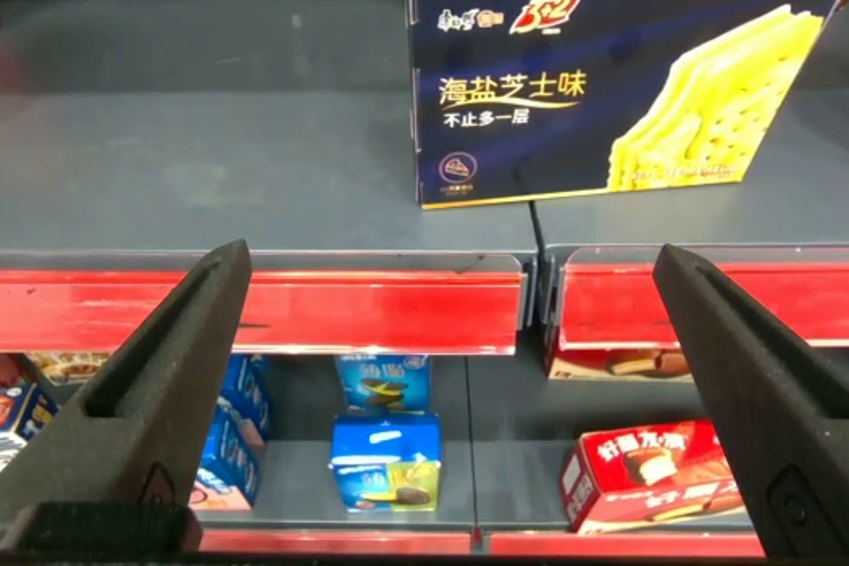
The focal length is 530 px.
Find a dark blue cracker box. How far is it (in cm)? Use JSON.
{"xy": [602, 89], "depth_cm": 21.7}
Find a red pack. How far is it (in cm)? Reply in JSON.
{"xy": [644, 476], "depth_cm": 46.1}
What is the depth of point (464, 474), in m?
0.572
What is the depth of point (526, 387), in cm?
63.1
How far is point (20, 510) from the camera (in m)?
0.062
